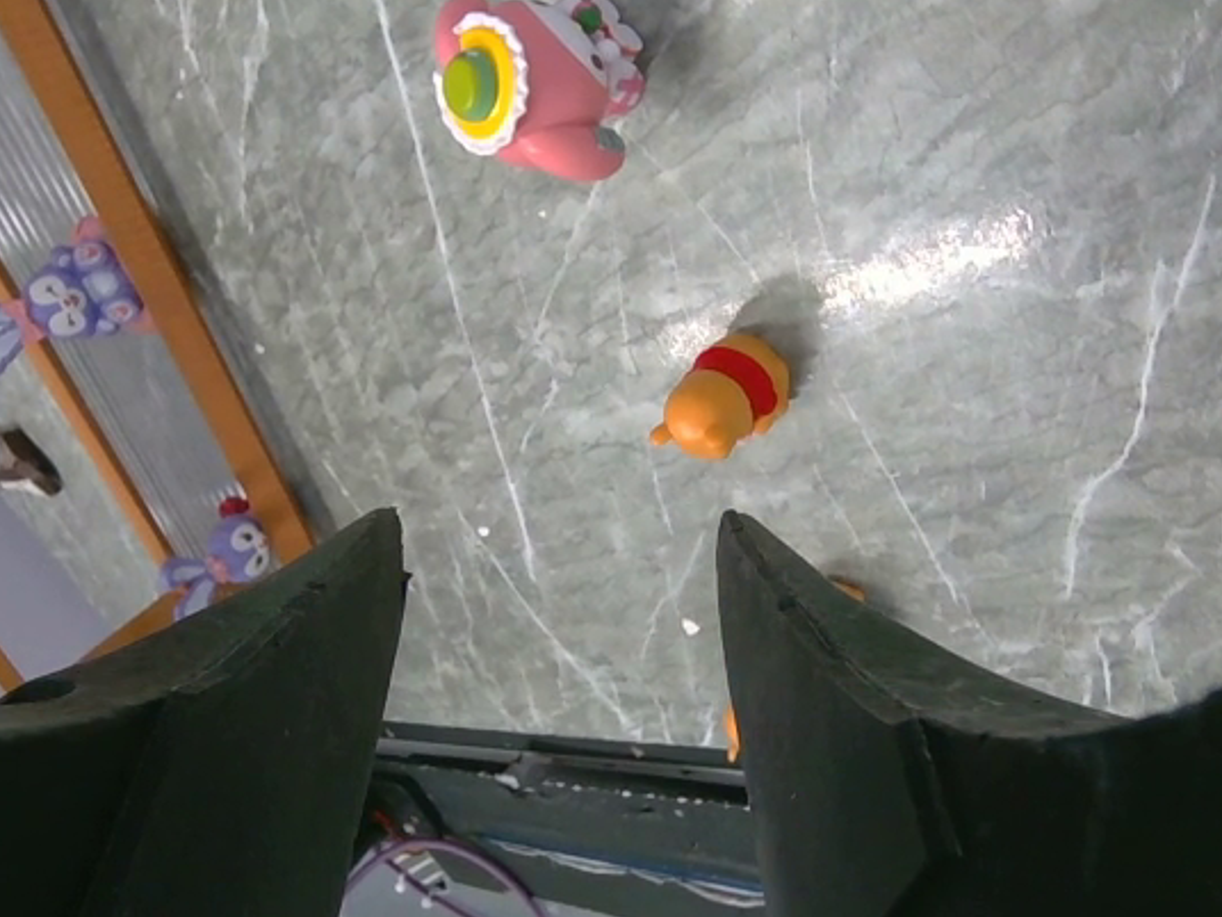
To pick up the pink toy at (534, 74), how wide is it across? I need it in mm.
I'd put it at 39 millimetres.

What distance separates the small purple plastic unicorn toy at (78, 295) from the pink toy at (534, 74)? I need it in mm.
I'd say 311 millimetres.

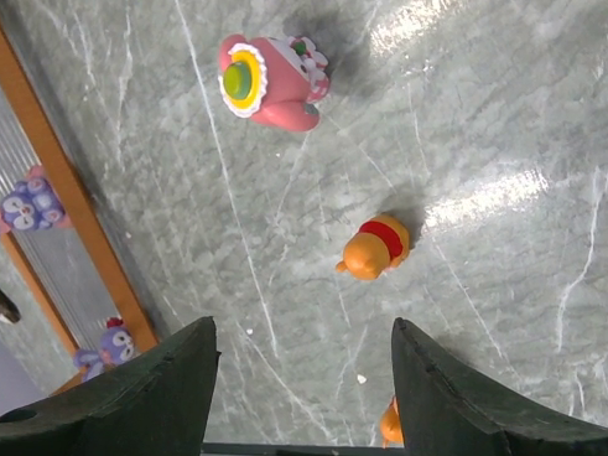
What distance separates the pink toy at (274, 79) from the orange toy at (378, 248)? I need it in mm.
I'd say 101 millimetres.

